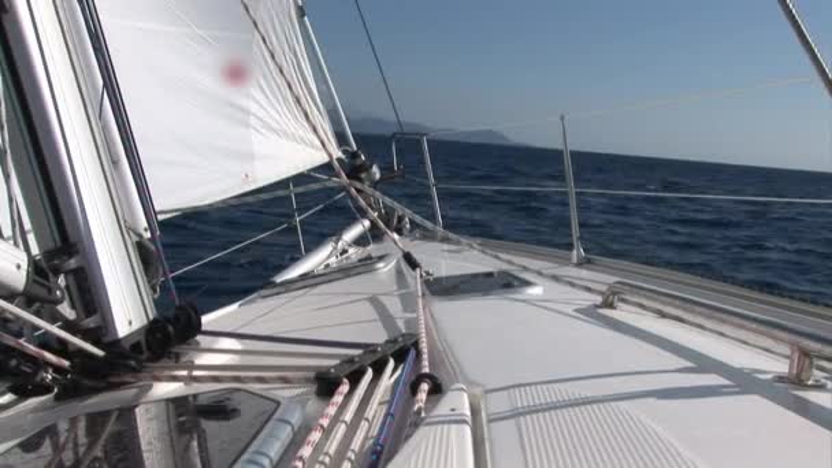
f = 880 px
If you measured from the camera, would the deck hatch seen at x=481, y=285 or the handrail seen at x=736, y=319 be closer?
the handrail
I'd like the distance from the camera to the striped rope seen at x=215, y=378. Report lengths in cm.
approximately 278.8 centimeters
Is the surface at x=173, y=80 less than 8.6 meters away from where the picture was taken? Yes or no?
yes
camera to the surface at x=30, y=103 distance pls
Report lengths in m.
approximately 2.709 meters
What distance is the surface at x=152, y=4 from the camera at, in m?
approximately 3.869 meters
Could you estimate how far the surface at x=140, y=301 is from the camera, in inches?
approximately 113.4 inches
